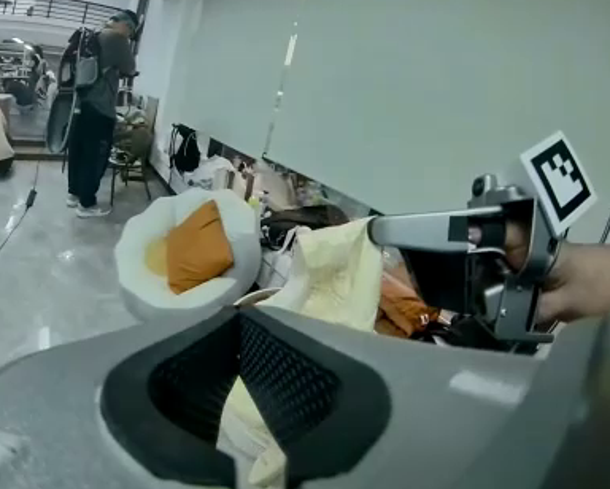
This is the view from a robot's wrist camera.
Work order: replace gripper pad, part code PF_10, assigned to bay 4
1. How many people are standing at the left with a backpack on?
There is one person standing there with a backpack.
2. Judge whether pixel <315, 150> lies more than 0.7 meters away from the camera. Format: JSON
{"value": true}
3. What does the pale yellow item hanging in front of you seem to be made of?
It seems to be made of fabric.
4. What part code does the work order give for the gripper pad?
PF_10
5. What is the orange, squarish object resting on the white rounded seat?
It looks like a cushion.
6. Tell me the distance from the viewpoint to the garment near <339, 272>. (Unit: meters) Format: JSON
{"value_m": 0.22}
